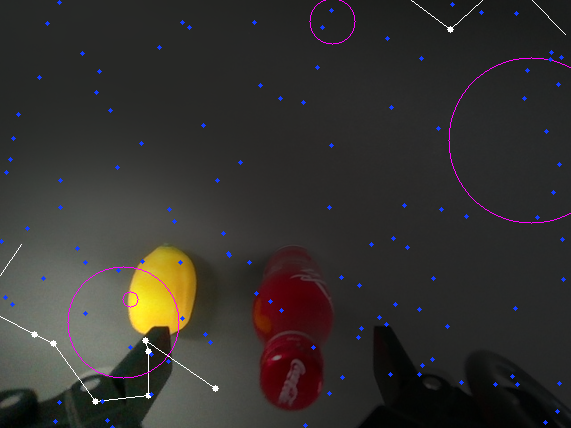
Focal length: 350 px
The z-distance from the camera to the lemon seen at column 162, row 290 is 10.8in.
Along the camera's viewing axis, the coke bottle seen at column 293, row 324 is 6.3in out.
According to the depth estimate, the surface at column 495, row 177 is 12.2in from the camera.
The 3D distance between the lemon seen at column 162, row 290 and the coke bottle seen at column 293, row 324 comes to 6.1in.
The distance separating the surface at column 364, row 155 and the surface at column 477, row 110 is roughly 4.3in.
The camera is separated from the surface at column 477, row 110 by 12.0in.
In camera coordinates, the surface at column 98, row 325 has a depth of 12.5in.
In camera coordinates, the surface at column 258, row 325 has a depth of 7.3in.
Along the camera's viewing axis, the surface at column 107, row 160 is 12.1in out.
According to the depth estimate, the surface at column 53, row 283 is 12.4in from the camera.
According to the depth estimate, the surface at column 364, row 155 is 12.1in from the camera.
